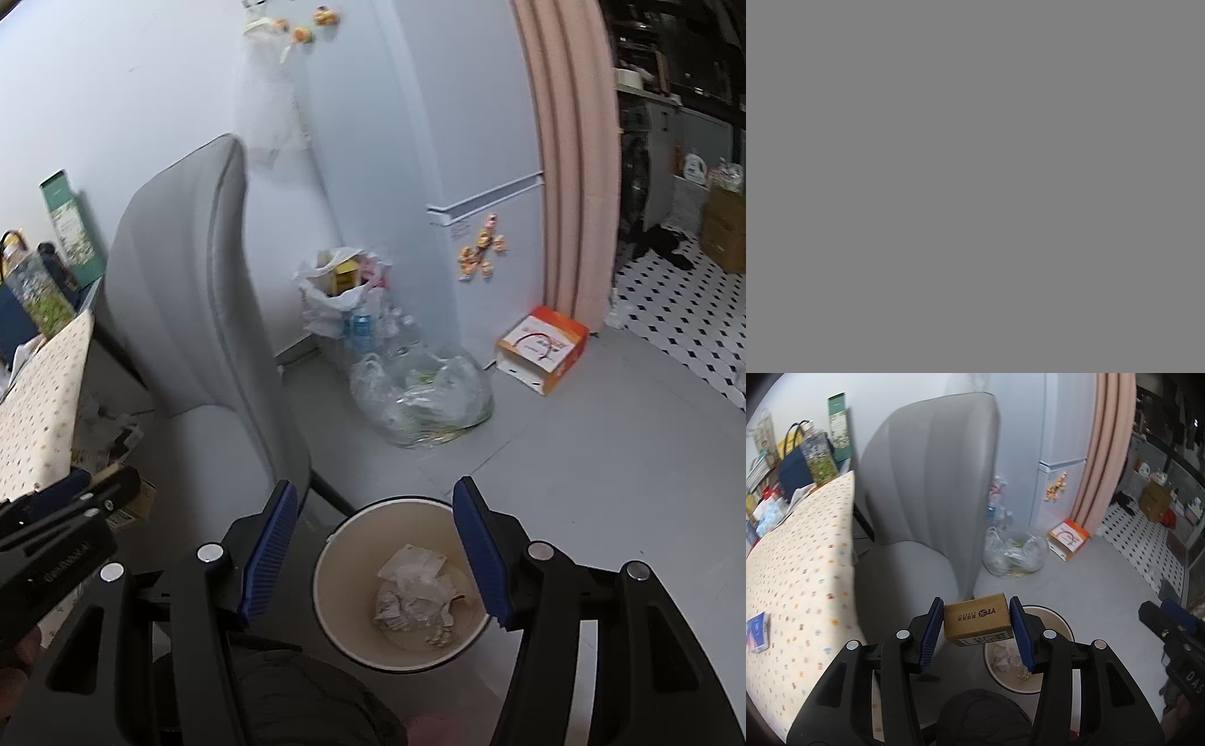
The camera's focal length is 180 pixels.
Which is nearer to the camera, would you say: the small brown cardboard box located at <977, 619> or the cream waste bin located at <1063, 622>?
The small brown cardboard box.
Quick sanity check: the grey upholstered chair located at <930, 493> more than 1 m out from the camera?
Nope.
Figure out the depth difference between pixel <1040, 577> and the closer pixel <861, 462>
0.566 m.
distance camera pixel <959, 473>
0.311 m.
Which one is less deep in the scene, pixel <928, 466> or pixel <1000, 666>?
Pixel <928, 466>.
